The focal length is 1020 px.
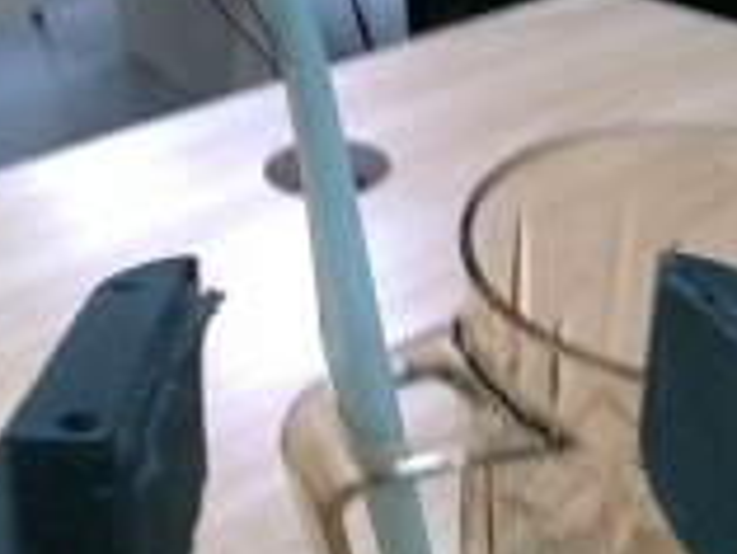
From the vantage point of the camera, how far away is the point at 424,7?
1572mm

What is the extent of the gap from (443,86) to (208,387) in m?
0.230

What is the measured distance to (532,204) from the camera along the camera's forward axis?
18.0 centimetres

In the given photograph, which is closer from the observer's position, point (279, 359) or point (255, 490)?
point (255, 490)

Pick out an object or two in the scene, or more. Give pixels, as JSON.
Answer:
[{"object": "toothbrush", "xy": [335, 265]}]

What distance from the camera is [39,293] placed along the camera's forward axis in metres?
0.329

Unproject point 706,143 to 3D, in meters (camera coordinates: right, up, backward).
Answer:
(0.061, 0.024, -0.189)

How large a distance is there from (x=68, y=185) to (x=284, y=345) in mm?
141

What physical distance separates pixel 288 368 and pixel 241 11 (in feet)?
4.690

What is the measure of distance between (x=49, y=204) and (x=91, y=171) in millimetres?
28

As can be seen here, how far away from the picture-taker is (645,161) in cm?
19.0

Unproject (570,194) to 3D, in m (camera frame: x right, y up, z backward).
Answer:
(0.036, 0.015, -0.186)

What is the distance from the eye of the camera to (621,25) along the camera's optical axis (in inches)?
20.72

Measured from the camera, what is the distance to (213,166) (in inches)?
15.96

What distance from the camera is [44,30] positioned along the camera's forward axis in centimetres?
223.6

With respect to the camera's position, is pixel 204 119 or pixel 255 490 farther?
pixel 204 119

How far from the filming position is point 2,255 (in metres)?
0.350

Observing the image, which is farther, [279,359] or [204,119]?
[204,119]
